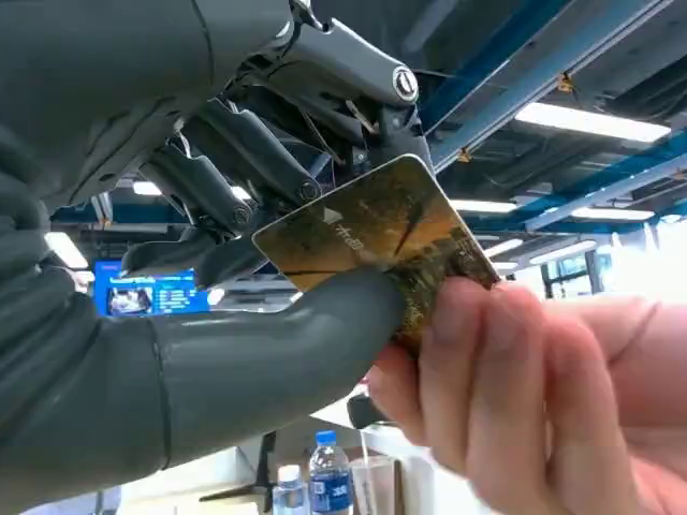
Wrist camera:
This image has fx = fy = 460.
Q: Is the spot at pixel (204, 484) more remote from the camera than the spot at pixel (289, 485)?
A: Yes.
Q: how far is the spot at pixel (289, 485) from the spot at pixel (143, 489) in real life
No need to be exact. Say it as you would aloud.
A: Seven hundred ninety-eight millimetres.
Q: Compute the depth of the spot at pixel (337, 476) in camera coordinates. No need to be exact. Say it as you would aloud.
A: Six hundred ninety-five millimetres.
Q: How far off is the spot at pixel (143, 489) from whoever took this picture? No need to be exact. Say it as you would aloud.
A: One thousand three hundred seven millimetres.
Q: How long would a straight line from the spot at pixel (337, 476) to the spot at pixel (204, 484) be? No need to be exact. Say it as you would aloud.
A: Eight hundred twenty-two millimetres.
